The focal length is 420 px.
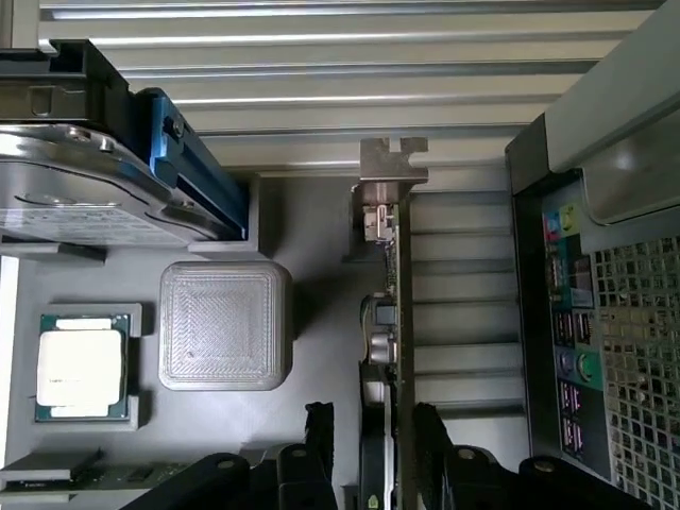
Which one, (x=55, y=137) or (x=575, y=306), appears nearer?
(x=55, y=137)

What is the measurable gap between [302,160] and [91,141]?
0.530 ft

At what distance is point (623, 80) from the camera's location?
140mm

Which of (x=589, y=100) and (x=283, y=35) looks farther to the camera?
(x=283, y=35)

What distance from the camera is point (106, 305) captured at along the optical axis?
0.726 ft

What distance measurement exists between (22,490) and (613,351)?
0.273 meters

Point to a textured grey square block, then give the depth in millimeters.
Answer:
(225,324), 90 millimeters

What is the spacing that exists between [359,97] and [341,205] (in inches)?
2.73

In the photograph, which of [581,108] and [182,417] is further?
[182,417]

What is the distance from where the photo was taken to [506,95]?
0.825 feet

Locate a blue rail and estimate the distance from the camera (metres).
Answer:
(185, 159), 0.125 metres

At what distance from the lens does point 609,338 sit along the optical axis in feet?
0.572

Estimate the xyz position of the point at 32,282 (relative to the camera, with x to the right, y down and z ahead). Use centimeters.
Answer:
(-17.1, 1.2, 23.1)

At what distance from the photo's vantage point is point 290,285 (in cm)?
9.7

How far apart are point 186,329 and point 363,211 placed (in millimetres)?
100

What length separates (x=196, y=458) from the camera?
222 mm

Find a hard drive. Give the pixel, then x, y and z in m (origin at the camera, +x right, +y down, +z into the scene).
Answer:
(63,181), at (-0.071, -0.020, 0.106)

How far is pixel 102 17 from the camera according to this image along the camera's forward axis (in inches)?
10.04

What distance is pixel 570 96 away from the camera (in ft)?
0.563

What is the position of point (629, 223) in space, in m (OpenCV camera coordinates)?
(0.112, -0.014, 0.160)
